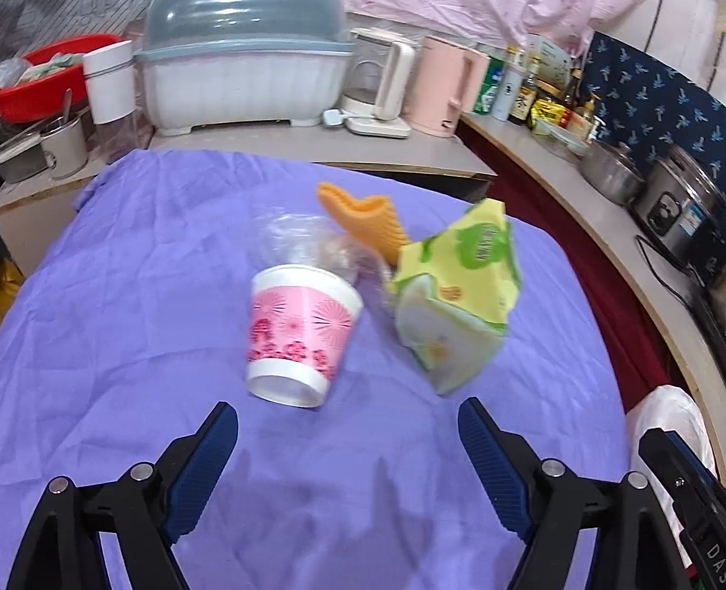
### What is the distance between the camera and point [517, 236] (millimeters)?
443

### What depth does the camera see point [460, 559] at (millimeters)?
164

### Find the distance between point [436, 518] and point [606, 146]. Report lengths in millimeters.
920

